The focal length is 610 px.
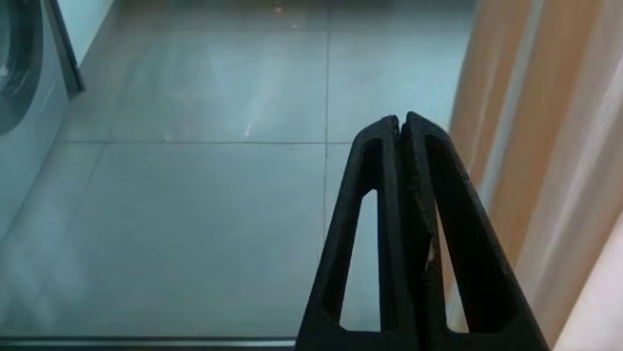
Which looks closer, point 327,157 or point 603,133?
point 603,133

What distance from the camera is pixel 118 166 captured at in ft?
5.097

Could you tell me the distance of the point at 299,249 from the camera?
1375mm

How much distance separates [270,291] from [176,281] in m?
0.206

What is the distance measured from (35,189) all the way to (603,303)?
1.265 meters

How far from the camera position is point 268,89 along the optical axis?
1745mm

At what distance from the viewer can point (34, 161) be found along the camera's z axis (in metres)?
1.476

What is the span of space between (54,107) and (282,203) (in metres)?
0.631

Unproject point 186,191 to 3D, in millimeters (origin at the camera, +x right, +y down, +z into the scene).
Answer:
(-299, 40, 1498)

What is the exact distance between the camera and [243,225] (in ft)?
4.666

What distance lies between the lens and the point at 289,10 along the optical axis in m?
2.000

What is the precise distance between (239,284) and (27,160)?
0.574 m

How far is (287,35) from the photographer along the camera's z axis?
1.906 metres

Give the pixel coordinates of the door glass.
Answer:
(214, 179)

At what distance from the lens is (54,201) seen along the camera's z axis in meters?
1.482

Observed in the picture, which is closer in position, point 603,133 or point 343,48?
point 603,133

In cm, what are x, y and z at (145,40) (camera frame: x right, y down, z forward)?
(-51.0, -41.7, 189.8)

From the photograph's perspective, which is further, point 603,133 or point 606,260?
point 606,260
